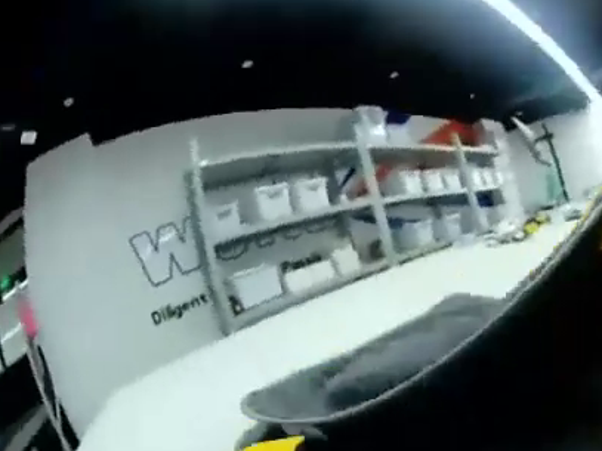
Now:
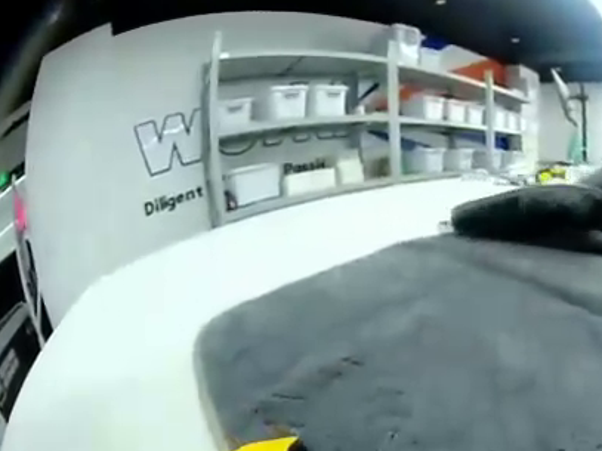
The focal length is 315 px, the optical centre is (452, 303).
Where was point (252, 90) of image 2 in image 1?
[236, 194]
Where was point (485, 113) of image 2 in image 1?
[462, 175]
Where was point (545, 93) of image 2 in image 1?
[512, 142]
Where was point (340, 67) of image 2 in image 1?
[315, 159]
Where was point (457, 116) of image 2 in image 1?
[436, 184]
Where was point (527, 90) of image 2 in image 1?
[495, 143]
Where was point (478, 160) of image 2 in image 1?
[466, 223]
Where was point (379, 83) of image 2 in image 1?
[355, 168]
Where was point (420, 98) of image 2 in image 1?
[397, 175]
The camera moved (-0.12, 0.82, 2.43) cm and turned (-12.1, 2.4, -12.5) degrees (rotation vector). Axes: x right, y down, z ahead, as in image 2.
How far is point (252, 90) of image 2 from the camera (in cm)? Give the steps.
In image 1: (236, 194)
Lens distortion: too large to triangulate
Estimated depth ≈ 172.9 cm
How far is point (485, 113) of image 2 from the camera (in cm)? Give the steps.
In image 1: (462, 175)
Lens distortion: too large to triangulate
Estimated depth ≈ 334.5 cm
